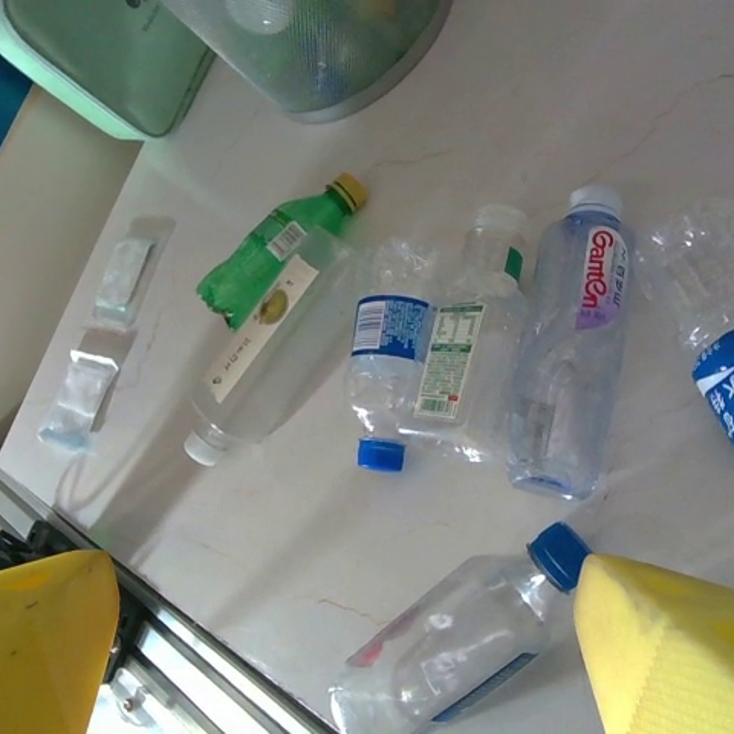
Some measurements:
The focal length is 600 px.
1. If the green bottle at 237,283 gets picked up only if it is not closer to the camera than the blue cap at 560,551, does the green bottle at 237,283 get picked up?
Yes
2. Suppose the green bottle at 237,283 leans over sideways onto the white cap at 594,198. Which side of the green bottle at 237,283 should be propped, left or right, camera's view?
Right
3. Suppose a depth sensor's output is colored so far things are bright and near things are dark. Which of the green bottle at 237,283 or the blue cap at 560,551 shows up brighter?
The green bottle
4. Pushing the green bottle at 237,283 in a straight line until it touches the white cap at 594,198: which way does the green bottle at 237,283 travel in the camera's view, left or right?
Right
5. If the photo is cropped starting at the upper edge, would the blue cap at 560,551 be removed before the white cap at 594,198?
No
